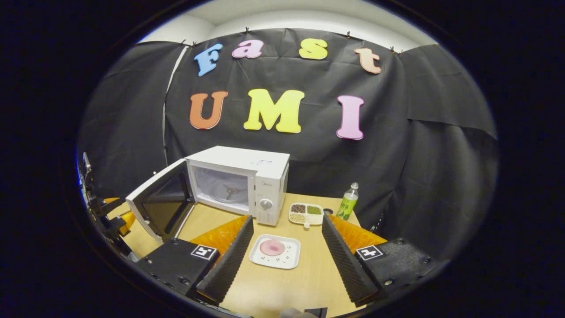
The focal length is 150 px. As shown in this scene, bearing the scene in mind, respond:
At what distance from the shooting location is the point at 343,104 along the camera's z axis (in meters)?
0.73

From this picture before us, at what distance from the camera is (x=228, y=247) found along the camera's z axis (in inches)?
3.07

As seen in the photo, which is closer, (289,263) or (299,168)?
(289,263)

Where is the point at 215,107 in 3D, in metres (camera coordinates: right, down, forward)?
(-0.438, -0.397, 0.748)

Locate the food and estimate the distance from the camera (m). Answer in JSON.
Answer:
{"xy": [272, 247], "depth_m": 0.385}

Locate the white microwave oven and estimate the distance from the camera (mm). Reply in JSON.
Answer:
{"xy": [241, 181], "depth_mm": 711}

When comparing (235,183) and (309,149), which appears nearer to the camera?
(235,183)

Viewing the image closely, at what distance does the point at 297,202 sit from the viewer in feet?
2.32

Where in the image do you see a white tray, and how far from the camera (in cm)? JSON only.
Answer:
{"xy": [289, 263], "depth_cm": 32.0}

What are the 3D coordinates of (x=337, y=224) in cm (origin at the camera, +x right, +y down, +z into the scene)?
(5.0, 6.8, 11.6)

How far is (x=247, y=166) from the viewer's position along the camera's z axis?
1.580 ft

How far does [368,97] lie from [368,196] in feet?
2.43

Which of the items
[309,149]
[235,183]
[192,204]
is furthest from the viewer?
[309,149]

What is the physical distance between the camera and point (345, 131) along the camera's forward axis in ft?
2.51

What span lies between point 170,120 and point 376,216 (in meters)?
1.68

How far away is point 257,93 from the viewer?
781 millimetres

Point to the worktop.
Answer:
(282, 282)

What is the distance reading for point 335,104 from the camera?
2.441ft

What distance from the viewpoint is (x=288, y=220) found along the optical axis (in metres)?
0.55

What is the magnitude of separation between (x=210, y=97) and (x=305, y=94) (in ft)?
1.97

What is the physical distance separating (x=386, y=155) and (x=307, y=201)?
23.71 inches
